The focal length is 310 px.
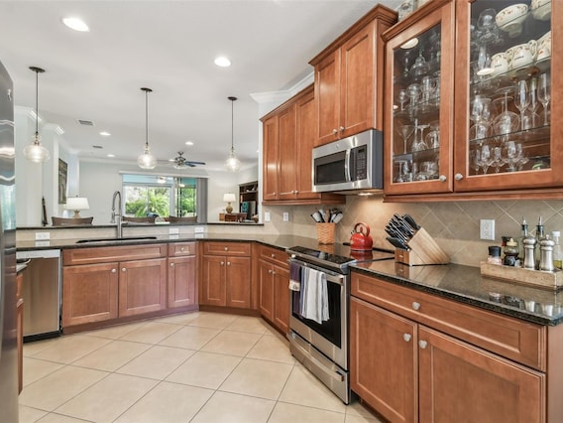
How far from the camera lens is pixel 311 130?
3.01 m

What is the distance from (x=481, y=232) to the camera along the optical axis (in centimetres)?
178

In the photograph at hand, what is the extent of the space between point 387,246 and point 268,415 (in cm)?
150

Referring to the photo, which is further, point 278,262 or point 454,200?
point 278,262

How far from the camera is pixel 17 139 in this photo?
458cm

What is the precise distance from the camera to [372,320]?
5.76 feet

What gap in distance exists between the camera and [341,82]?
7.93 ft

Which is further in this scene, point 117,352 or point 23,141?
point 23,141

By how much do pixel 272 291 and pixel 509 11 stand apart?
273cm

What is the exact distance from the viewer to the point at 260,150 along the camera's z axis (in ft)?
13.4

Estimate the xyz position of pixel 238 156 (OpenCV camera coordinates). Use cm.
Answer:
(-120, -155, 874)

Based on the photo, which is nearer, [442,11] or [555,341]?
[555,341]

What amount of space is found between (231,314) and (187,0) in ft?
10.2

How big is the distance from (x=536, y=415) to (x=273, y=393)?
1522 millimetres

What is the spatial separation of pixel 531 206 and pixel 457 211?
431 mm

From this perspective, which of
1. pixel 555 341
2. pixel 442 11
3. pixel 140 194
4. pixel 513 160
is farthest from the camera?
pixel 140 194

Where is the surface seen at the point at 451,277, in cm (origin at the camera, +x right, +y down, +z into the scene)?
(89, 34, 156)

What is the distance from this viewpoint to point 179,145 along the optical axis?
23.8 feet

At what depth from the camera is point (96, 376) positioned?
2.36m

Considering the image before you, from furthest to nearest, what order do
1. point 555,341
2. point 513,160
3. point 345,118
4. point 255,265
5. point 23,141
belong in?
point 23,141
point 255,265
point 345,118
point 513,160
point 555,341

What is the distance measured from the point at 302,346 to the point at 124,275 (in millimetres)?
2103

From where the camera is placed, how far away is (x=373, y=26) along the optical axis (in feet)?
6.90

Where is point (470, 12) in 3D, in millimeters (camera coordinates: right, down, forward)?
(986, -1036, 1556)
